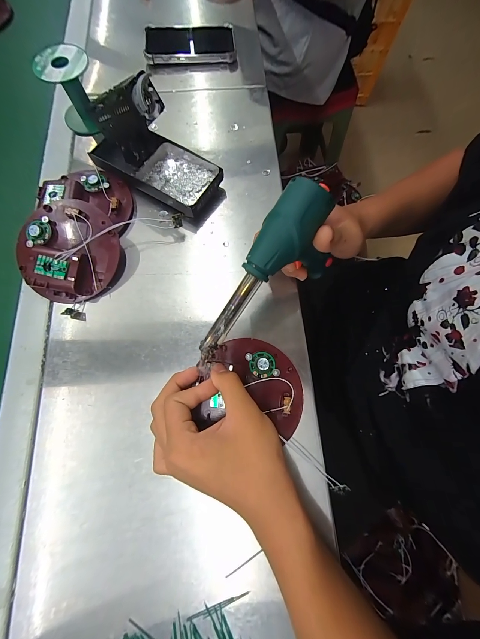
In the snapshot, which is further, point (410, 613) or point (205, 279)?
point (410, 613)

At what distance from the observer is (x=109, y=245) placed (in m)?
0.289

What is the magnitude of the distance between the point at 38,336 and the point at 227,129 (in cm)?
38.5

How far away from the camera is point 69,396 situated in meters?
0.261

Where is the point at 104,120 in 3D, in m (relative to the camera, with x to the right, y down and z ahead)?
(-0.156, -0.229, 0.278)

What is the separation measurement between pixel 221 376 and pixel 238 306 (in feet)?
0.225

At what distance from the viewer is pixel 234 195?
13.18 inches

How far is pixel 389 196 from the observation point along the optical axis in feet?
1.021

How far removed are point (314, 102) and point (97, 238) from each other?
0.844 metres

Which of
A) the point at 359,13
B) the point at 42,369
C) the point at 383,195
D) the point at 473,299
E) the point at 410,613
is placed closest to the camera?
the point at 473,299

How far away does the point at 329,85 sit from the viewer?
0.714 m

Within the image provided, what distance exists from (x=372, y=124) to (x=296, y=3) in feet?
3.997

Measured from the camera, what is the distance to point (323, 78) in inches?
27.16

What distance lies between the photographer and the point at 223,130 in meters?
0.364

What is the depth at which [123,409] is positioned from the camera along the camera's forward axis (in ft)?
0.848

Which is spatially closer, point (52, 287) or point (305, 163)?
point (52, 287)

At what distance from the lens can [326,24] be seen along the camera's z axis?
0.595 metres

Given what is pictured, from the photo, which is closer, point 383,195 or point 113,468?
point 113,468

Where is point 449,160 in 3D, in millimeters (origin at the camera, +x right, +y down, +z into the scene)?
(280, -213, 322)

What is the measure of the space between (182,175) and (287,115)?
68.0 cm

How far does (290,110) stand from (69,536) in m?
1.061

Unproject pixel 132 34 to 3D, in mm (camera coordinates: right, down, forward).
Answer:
(-291, -773, 655)

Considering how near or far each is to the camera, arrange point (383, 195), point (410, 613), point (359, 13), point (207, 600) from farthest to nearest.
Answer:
1. point (359, 13)
2. point (410, 613)
3. point (383, 195)
4. point (207, 600)
